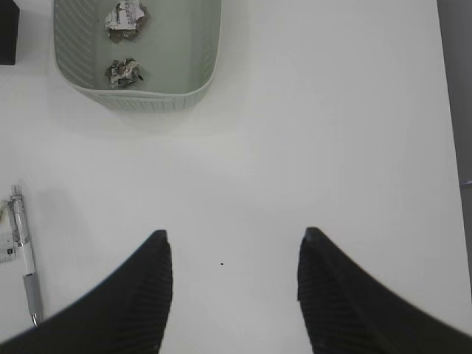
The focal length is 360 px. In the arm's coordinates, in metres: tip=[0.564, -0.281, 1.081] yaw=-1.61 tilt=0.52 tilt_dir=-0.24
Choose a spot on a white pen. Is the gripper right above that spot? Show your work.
White pen: pixel (22, 244)
Spot straight below the gripper: (201, 206)
Offset right in the picture: about -0.187 m
Offset up in the picture: about -0.035 m
Picture right, in the arm's axes = (cos(yaw), sin(yaw)) = (cos(-1.61), sin(-1.61)) = (-0.039, -0.999)
Picture up, in the arm's axes = (-sin(yaw), cos(yaw)) = (0.999, -0.039)
Move = offset right * picture right + offset up * picture up = -0.187 * (-0.039, -0.999) + (-0.035) * (0.999, -0.039) = (-0.028, 0.188) m
Goal = tip + move = (0.564, -0.281) + (-0.028, 0.188) = (0.536, -0.093) m
Distance to move = sqrt((-0.028)^2 + 0.188^2) = 0.190 m
Lined up (within 0.02 m)? 0.190 >= 0.02, so no
